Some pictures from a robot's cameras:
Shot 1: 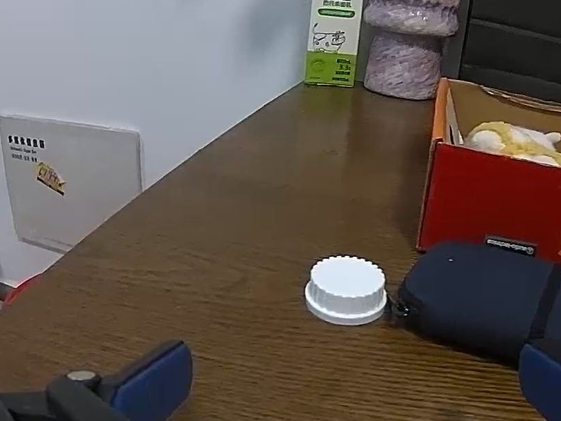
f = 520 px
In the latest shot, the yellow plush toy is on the right.
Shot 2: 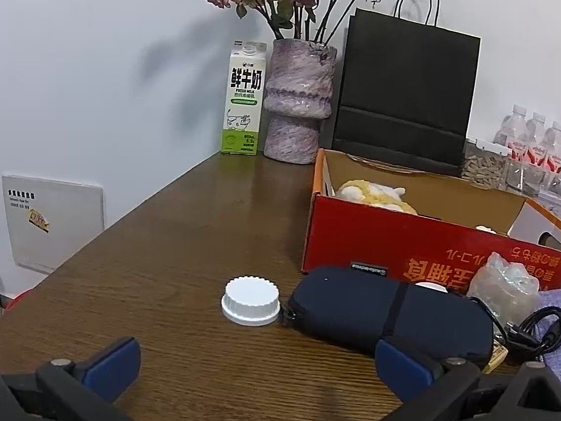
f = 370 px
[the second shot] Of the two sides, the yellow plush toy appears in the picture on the right.
